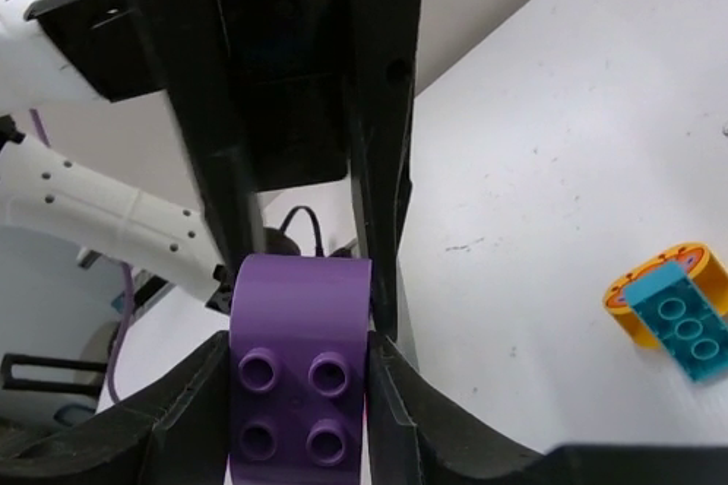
<question>What's the grasp width for the teal-blue brick located at (665, 298) (centimetres)?</question>
<answer>The teal-blue brick located at (665, 298) is approximately 3.1 cm in width.</answer>
<question>What's the distance between the teal-blue brick located at (665, 298) and the purple brick located at (298, 327) (centimetres)?</question>
<answer>The teal-blue brick located at (665, 298) and the purple brick located at (298, 327) are 25.0 cm apart.</answer>
